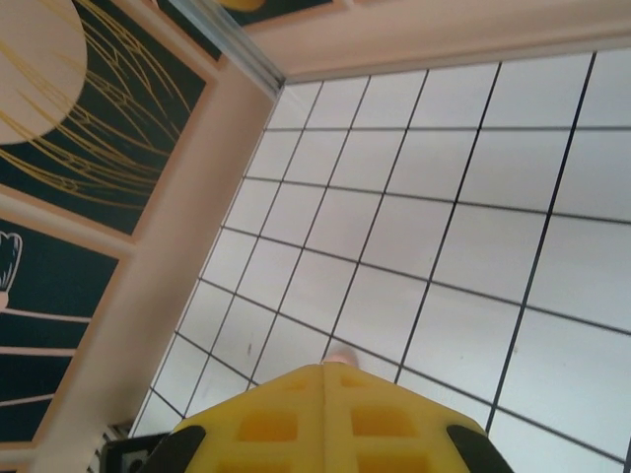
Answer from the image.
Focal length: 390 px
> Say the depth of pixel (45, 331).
58.5 cm
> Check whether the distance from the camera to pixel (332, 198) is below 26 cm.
No
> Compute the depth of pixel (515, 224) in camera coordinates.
41.4 cm
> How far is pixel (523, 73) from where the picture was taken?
47.0 cm
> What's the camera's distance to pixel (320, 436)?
6.1 cm
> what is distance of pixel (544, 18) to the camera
45.4 cm
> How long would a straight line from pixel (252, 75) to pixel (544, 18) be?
50.8 cm
